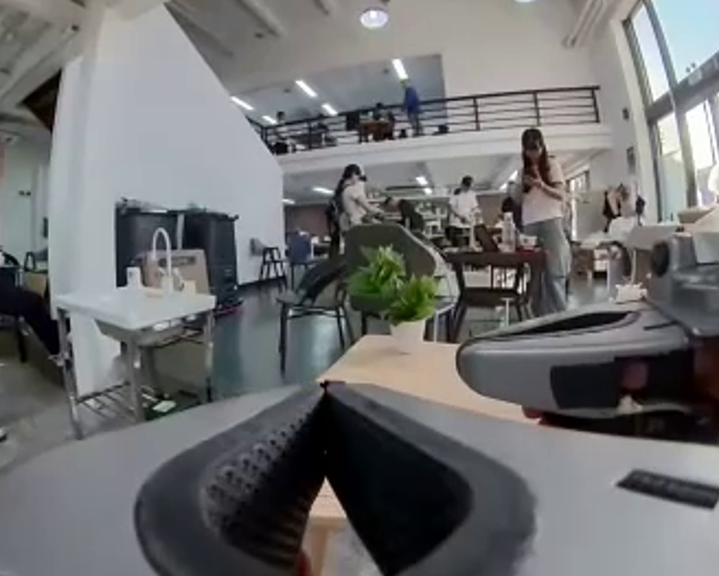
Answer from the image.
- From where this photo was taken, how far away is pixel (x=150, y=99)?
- 2.40 m.
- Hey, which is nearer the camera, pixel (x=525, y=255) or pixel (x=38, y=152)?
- Pixel (x=525, y=255).
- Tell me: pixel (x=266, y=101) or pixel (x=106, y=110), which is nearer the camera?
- Pixel (x=106, y=110).
